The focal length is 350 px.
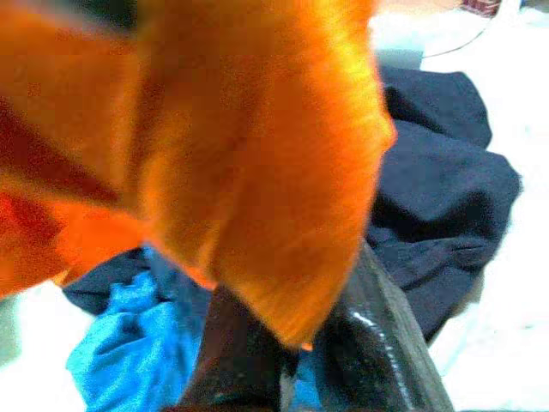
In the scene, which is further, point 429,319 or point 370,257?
point 429,319

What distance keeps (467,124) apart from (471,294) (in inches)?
6.32

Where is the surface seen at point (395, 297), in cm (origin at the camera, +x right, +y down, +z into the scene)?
(2.3, 1.7, 6.6)

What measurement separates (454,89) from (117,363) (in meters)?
0.339

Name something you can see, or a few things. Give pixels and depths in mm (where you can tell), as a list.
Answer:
- orange hem [250,154]
- navy cloth [446,172]: 222 mm

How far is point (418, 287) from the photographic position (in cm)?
21.3

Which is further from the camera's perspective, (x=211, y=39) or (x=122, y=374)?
(x=122, y=374)

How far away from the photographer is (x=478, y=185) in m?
0.210

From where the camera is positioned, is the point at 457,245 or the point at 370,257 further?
the point at 457,245

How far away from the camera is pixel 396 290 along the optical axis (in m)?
0.070

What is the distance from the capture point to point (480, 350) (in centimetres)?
20.7

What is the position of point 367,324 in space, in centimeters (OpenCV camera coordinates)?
(1.6, 2.0, 5.8)

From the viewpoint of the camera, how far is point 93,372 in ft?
0.674

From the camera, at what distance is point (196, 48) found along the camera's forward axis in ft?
0.201

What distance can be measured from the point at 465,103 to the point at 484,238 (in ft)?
0.528

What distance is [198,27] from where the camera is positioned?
60 mm

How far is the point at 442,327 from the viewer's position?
21.4 cm
